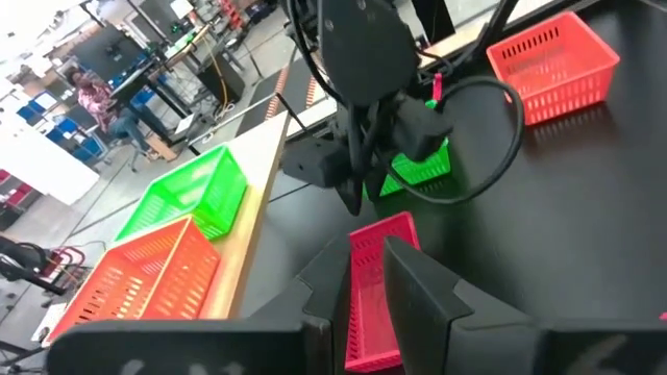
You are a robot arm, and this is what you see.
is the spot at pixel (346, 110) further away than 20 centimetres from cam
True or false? true
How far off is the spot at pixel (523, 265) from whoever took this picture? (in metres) It's about 0.334 metres away.
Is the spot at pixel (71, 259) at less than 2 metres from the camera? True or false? false
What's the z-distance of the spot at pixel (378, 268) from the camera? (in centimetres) 42.2 centimetres.
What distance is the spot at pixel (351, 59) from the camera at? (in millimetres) It's 223 millimetres away.
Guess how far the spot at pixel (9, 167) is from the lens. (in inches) That's 153.0 inches.
